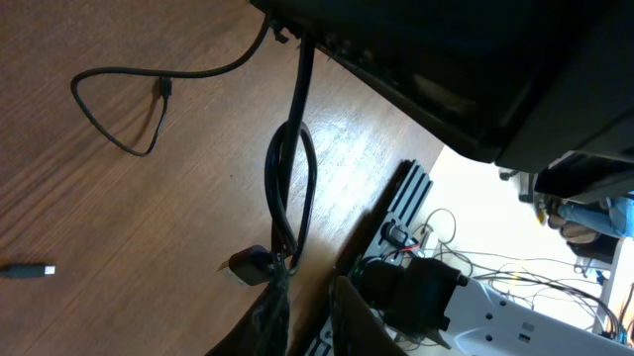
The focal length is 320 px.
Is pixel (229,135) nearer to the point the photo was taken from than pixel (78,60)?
no

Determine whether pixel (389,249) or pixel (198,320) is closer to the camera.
pixel (198,320)

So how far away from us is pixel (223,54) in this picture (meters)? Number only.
0.365

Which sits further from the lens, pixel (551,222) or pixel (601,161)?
pixel (551,222)

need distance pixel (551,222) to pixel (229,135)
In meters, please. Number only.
3.131

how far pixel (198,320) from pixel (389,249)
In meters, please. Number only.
0.272

